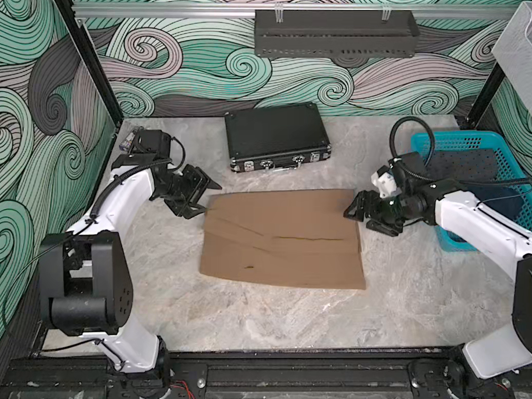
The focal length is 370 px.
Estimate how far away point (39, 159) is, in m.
0.885
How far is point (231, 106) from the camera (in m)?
1.239
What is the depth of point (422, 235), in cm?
97.2
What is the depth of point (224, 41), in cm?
106.4
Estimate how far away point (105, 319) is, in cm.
46.3
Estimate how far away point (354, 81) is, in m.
1.185
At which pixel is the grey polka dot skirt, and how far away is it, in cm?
(470, 166), 103.0 cm
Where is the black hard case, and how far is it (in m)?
(271, 138), 1.090 m
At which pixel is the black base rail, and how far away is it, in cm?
(27, 376), 76.7 cm
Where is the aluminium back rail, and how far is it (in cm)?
(81, 11), 96.7 cm
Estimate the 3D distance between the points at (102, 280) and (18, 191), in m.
0.506
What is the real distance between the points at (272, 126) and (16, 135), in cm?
65.7
